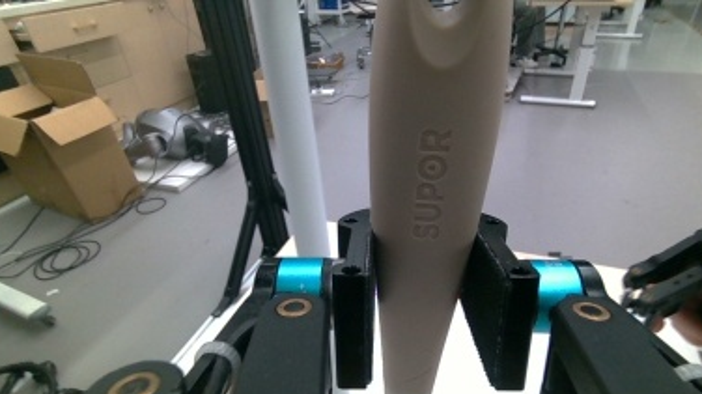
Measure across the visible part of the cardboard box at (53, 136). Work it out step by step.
True size ≈ 71.4 cm
Opposite edges: (20, 86), (106, 215)
Apparent size = √((106 − 20)² + (215 − 86)²) = 155 px
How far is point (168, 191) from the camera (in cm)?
210.0
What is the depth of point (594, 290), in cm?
7.9
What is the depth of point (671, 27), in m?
4.79
